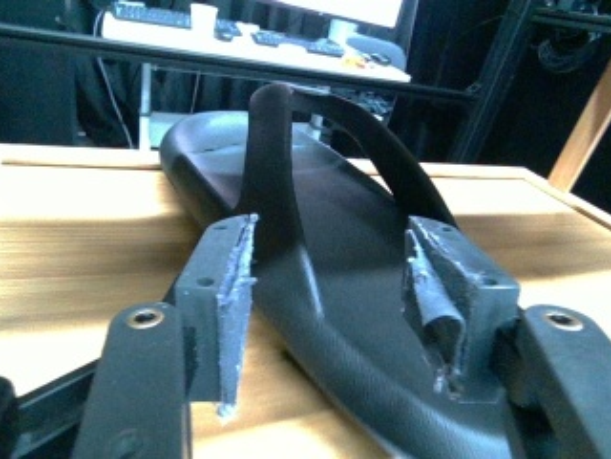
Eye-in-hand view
Ranking the surface at 554,73 and the surface at 178,134 by depth, the farther comes out as the surface at 554,73.
The range from the camera to the surface at 592,341 is 0.064 m.
The photo places the surface at 115,131 at a depth of 1.852 m.
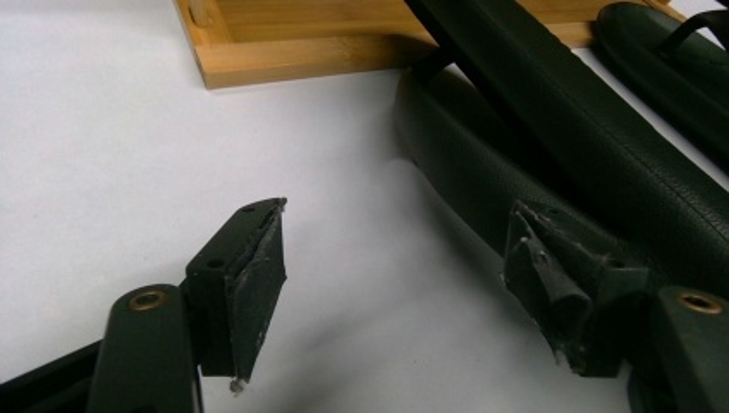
Ranking the surface at 473,205 and the surface at 480,248 by depth, the farther comes out as the surface at 480,248.
The range from the camera to the surface at 408,338 is 0.138 m.
The photo places the surface at 642,147 at a depth of 0.105 m.
